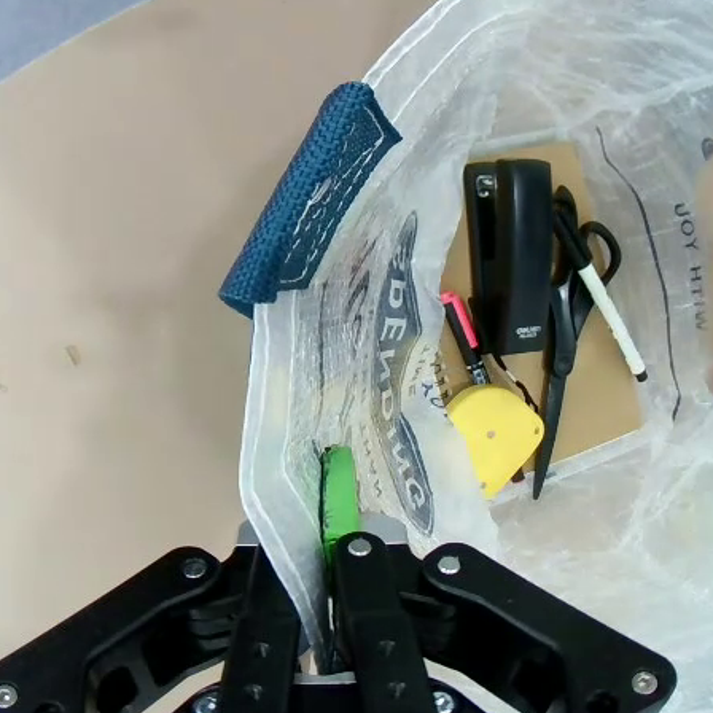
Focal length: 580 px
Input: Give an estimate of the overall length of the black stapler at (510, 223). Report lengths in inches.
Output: Maybe 4 in.
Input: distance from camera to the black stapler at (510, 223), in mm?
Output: About 296 mm.
